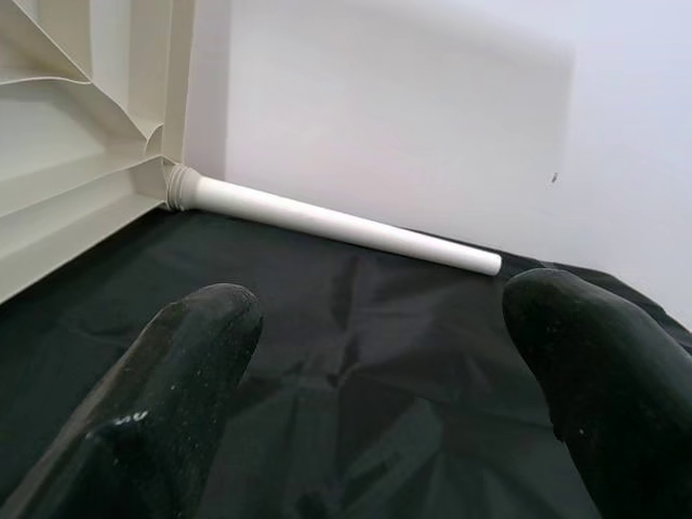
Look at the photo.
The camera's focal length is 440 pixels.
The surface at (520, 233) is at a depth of 604 millimetres.
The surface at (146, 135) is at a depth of 406 millimetres.
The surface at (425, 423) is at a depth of 275 millimetres.
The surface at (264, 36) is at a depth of 525 millimetres.
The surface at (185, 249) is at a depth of 423 millimetres.
